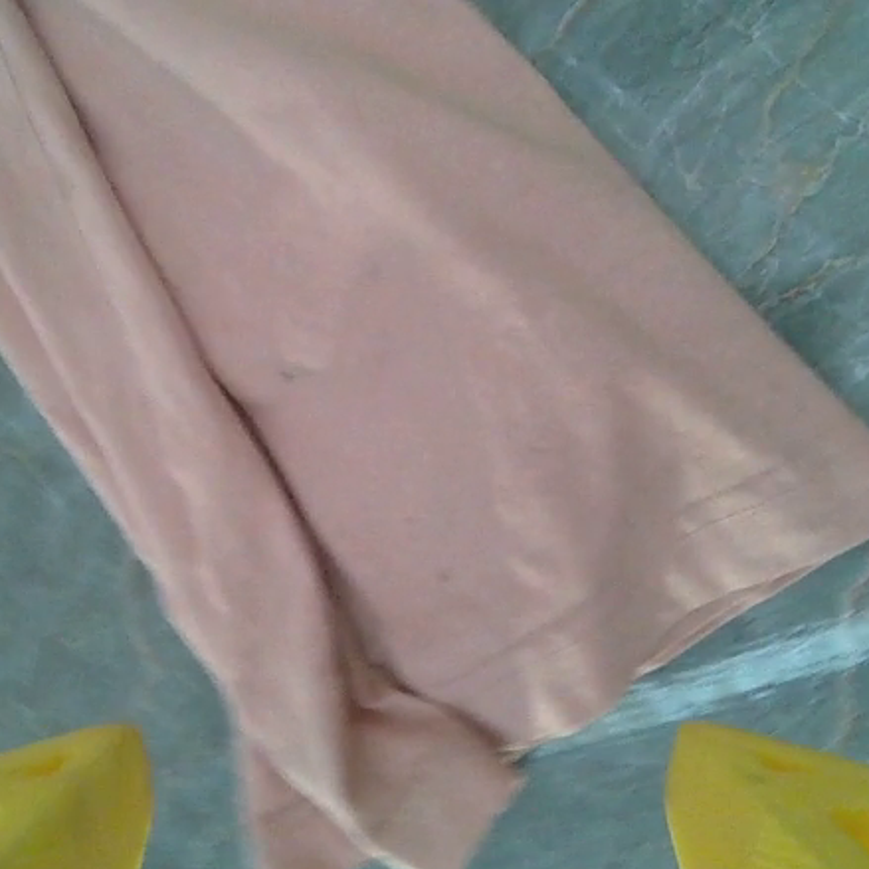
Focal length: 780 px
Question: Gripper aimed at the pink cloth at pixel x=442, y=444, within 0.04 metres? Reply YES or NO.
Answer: YES

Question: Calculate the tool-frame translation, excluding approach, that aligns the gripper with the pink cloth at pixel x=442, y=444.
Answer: 0.4 inches right, then 0.9 inches down

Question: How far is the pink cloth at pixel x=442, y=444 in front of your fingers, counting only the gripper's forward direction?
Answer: 5.6 inches

